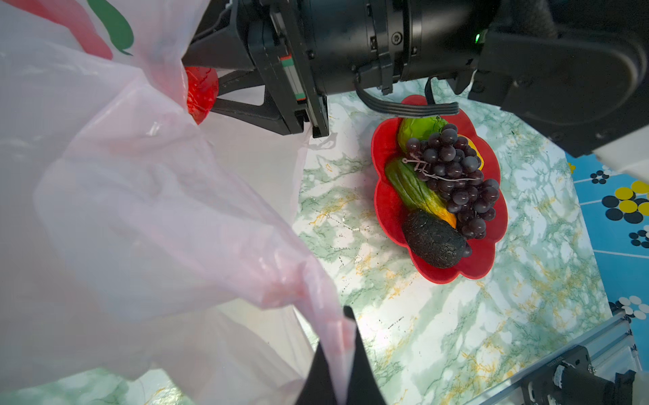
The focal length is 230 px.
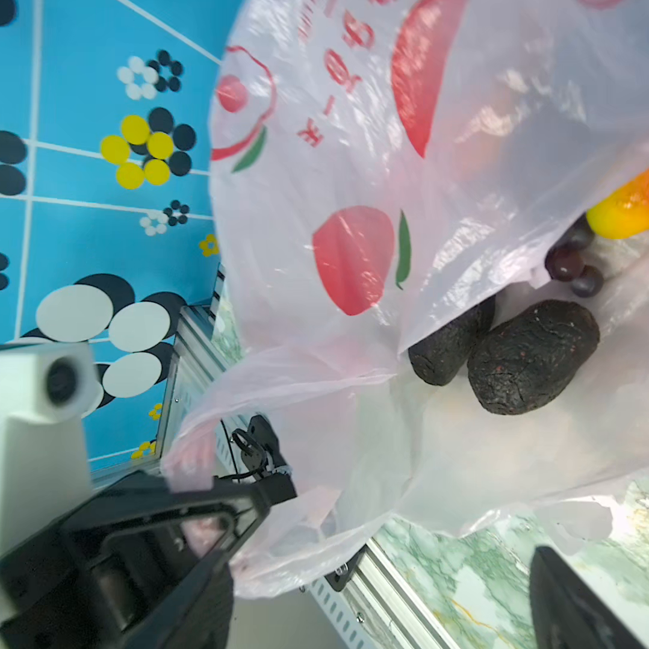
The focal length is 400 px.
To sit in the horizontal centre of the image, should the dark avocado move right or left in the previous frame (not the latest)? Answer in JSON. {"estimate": "left"}
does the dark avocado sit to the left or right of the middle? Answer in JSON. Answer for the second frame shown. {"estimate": "right"}
